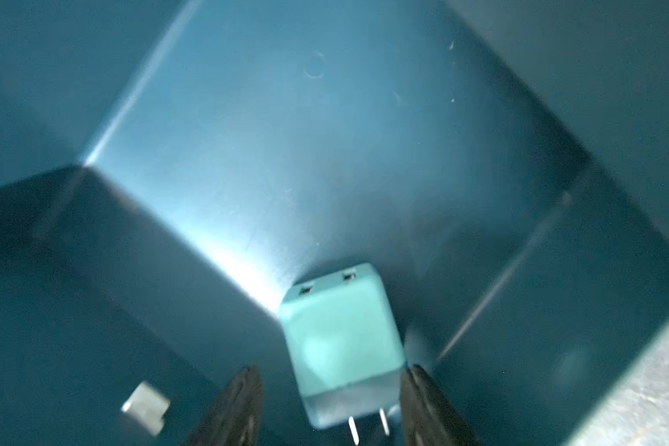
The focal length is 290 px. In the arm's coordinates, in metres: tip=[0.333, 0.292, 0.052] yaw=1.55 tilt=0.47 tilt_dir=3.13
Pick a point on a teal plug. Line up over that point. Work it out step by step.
Teal plug: pixel (341, 347)
Spot straight below the gripper: (331, 364)
Offset right in the picture: about 0.003 m
Offset up in the picture: about 0.005 m
Picture right, in the arm's axes = (cos(yaw), sin(yaw)) = (cos(1.55), sin(1.55)) = (0.021, 1.000)
Picture up, in the arm's axes = (-sin(yaw), cos(yaw)) = (-1.000, 0.021)
Move = offset right * picture right + offset up * picture up = 0.003 * (0.021, 1.000) + 0.005 * (-1.000, 0.021) = (-0.005, 0.003) m
New position = tip + move = (0.333, 0.292) + (-0.005, 0.003) = (0.328, 0.295) m
Length of the move = sqrt((-0.005)^2 + 0.003^2) = 0.006 m
Lined up before moving (within 0.02 m)? 0.006 < 0.02, so yes
